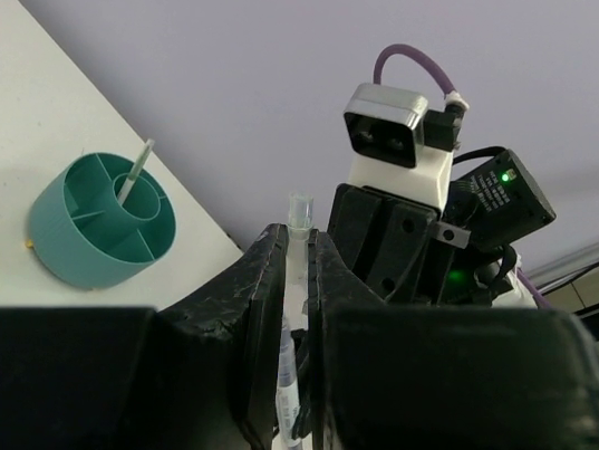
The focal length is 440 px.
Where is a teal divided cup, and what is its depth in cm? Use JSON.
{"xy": [103, 219], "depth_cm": 49.1}
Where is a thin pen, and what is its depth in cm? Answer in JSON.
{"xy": [133, 172], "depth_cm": 50.5}
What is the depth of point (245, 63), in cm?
70.6
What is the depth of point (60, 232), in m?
0.459
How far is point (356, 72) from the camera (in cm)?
68.3
